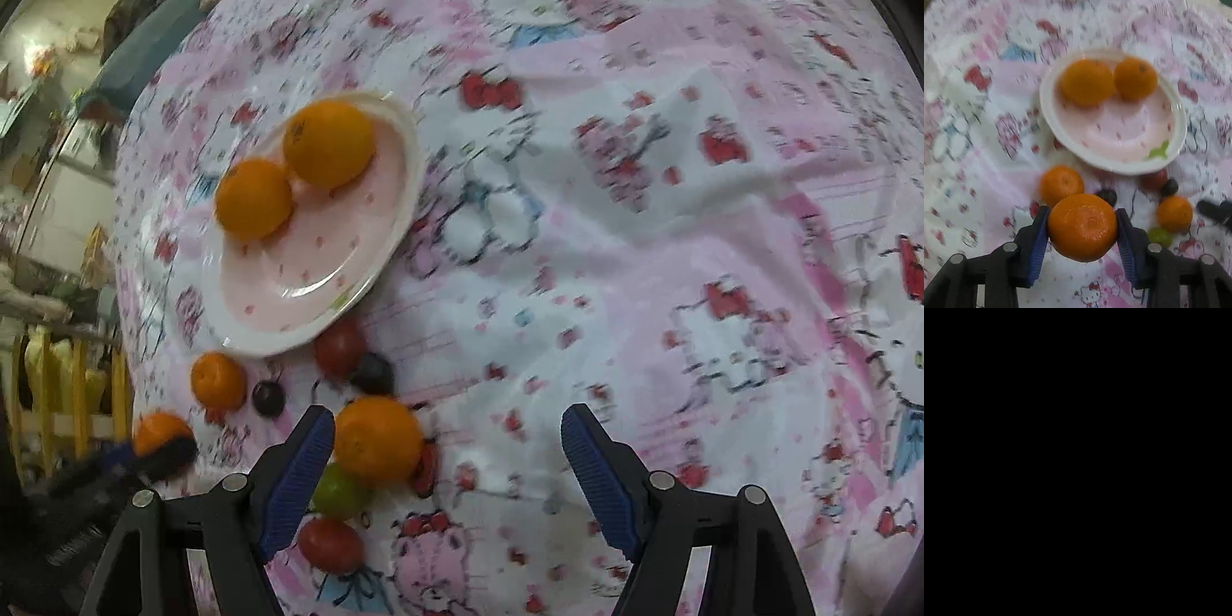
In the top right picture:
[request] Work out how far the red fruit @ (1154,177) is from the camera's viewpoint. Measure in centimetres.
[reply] 20 centimetres
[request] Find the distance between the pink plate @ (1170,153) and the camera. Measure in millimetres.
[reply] 204 millimetres
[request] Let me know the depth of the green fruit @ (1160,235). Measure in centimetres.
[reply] 17 centimetres
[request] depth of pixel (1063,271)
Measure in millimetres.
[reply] 152 millimetres
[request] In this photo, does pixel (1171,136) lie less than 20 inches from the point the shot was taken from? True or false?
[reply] True
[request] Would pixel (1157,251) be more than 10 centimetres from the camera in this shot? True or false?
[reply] False
